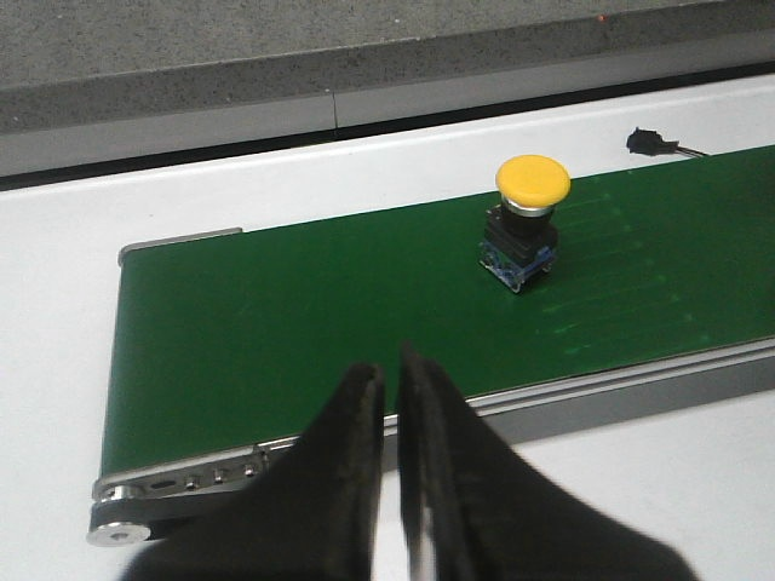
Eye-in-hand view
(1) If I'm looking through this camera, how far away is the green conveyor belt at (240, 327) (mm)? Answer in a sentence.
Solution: From where the picture was taken, the green conveyor belt at (240, 327) is about 345 mm away.
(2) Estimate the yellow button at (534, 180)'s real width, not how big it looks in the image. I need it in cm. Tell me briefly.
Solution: The yellow button at (534, 180) is roughly 3.5 cm across.
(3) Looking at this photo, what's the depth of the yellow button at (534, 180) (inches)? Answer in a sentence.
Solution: The yellow button at (534, 180) is at a depth of 11.7 in.
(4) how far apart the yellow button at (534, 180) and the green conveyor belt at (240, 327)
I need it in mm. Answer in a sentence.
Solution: Measured point to point, the yellow button at (534, 180) and the green conveyor belt at (240, 327) are 184 mm apart.
